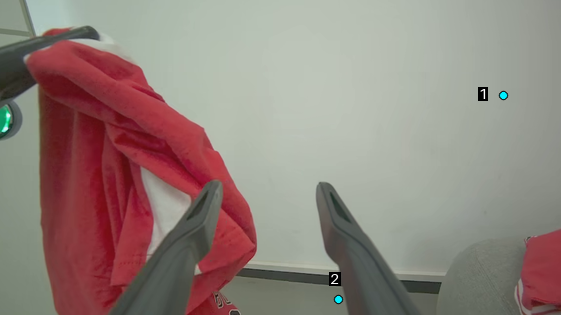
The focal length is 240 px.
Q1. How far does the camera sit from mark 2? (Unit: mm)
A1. 700 mm

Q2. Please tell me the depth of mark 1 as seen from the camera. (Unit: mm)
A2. 507 mm

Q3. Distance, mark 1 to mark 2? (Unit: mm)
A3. 660 mm

